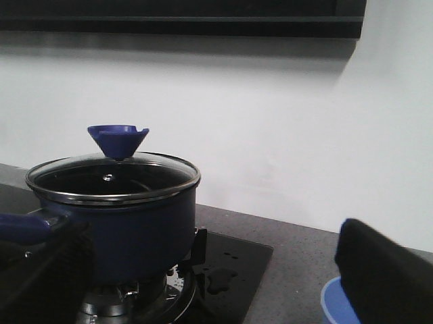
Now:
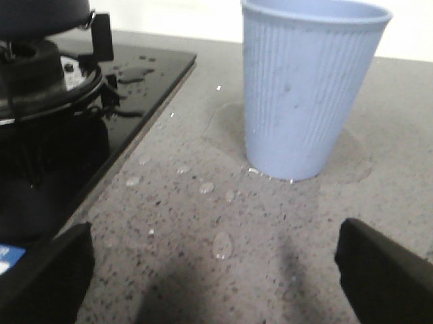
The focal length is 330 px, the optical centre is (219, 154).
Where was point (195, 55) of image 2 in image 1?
[271, 250]
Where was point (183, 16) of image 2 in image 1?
[261, 202]
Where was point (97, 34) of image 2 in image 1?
[195, 247]
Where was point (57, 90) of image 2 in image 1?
[161, 305]
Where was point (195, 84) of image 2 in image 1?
[272, 292]
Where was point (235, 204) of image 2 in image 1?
out of view
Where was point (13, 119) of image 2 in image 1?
out of view
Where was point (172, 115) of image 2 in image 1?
out of view
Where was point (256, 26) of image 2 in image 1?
out of view
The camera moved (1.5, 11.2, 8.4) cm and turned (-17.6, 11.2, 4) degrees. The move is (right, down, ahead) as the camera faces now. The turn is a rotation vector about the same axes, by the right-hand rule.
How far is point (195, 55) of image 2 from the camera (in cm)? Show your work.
Same point in image 1: (271, 250)
Lens distortion: small
Corrected for the turn = (271, 250) rotated by (17.6, -11.2, -4) degrees = (208, 144)
Parallax in y = 144 − 55 = 89 px
Pixels from centre = 144 − 154 = -10 px
Depth = (focal length × move down − pixels from centre × move ahead) / parallax = (330 × 11.2 − (-10) × 8.4) / 89 = (3696 − (-84)) / 89 = 3780 / 89 = 42.5 cm
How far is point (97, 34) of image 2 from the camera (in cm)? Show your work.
Same point in image 1: (195, 247)
Lens distortion: small
Corrected for the turn = (195, 247) rotated by (17.6, -11.2, -4) degrees = (133, 148)
Parallax in y = 148 − 34 = 114 px
Pixels from centre = 148 − 154 = -6 px
Depth = (focal length × move down − pixels from centre × move ahead) / parallax = (330 × 11.2 − (-6) × 8.4) / 114 = (3696 − (-50.4)) / 114 = 3746.4 / 114 = 32.9 cm
